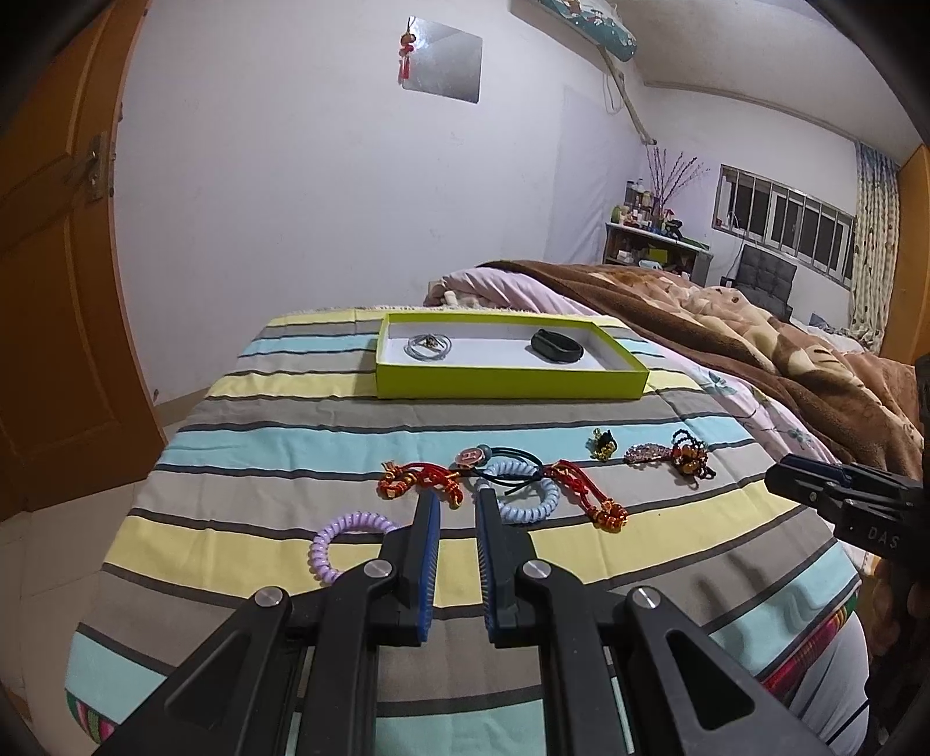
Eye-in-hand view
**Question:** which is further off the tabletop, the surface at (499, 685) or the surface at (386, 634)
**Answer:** the surface at (386, 634)

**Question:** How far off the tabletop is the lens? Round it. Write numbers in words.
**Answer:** seventeen centimetres

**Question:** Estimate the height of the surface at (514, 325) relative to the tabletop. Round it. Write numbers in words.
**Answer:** two centimetres

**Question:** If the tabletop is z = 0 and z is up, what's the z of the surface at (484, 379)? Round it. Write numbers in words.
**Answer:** two centimetres

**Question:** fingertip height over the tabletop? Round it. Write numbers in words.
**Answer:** seven centimetres

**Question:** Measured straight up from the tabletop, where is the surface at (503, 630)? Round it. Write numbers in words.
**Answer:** ten centimetres

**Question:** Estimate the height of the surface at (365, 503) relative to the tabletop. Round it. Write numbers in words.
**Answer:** zero centimetres

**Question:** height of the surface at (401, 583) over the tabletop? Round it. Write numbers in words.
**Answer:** ten centimetres

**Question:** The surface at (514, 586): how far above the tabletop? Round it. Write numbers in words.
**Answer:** ten centimetres

